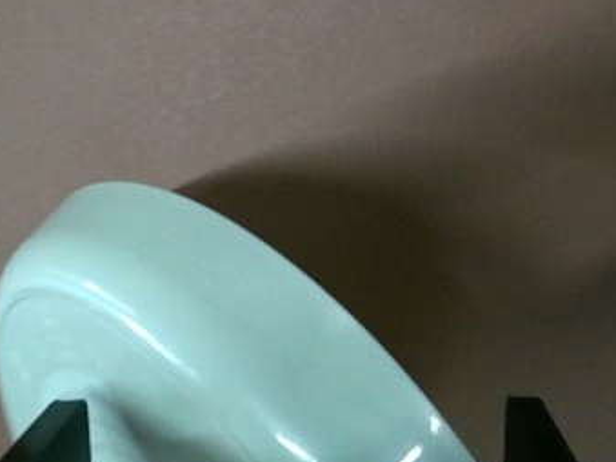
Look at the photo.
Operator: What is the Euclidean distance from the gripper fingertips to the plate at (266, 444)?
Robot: 4.5 cm
